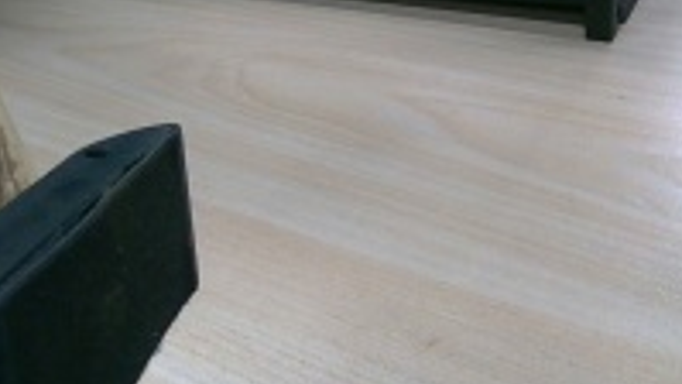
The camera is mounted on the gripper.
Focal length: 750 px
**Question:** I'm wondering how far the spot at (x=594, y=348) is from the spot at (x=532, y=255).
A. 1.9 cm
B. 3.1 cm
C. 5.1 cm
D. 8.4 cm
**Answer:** B.

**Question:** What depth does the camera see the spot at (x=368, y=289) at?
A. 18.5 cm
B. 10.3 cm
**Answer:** A.

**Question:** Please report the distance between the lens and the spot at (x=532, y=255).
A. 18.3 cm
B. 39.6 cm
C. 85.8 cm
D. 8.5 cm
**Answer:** A.

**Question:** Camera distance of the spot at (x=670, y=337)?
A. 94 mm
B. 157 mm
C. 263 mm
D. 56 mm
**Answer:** B.

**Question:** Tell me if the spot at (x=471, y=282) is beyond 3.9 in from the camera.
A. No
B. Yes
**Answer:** B.

